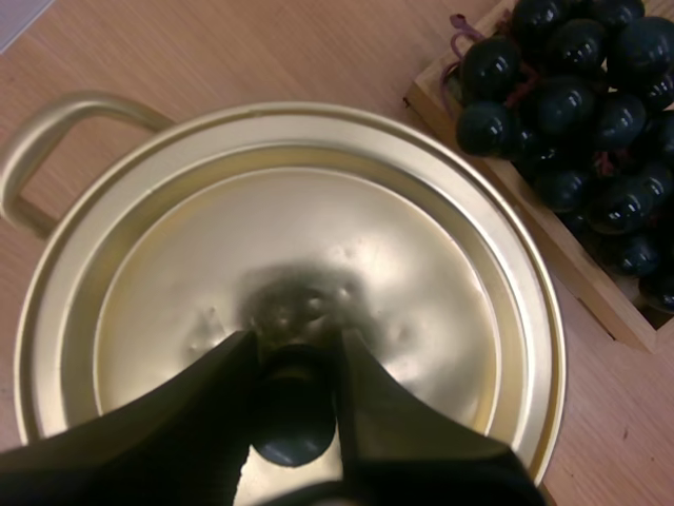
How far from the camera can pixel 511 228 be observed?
12.8 cm

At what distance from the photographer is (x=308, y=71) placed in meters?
0.20

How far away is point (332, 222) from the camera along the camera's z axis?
13.1 cm

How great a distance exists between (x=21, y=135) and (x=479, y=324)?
0.14 meters

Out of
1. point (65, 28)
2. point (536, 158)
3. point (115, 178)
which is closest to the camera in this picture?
point (115, 178)

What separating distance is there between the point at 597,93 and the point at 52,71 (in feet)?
0.79

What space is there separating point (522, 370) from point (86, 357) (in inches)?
5.55

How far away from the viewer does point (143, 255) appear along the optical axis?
0.430 feet

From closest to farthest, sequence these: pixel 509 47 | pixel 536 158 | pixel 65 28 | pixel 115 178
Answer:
pixel 115 178, pixel 509 47, pixel 536 158, pixel 65 28

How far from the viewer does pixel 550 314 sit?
13.0 cm

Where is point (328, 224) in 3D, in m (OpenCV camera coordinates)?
(-0.005, -0.009, 0.131)

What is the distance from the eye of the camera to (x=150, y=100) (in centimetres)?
19.9

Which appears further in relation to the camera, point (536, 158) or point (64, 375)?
point (536, 158)

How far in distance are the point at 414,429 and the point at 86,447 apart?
0.165ft

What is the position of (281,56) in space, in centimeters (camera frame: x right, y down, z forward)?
(-3.0, -9.5, 19.7)

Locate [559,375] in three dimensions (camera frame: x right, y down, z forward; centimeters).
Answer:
(7.0, 4.0, 13.1)

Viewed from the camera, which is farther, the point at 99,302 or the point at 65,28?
the point at 65,28

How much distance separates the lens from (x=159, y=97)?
0.651ft

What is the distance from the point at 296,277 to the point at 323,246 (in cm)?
1.4

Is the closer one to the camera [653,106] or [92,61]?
[653,106]

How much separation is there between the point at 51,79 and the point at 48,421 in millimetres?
163

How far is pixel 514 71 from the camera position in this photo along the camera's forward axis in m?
0.14

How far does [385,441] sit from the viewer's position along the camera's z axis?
61 millimetres
